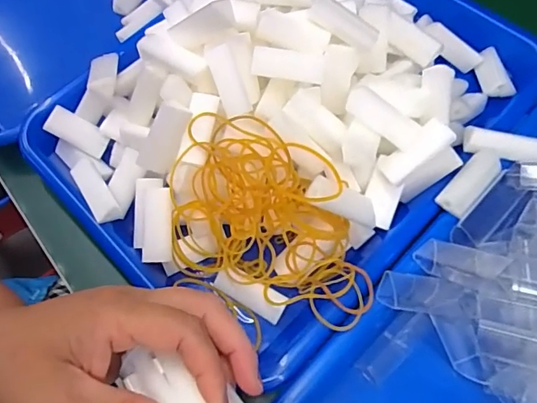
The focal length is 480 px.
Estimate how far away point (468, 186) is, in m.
0.293
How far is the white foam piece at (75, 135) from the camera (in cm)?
34.4
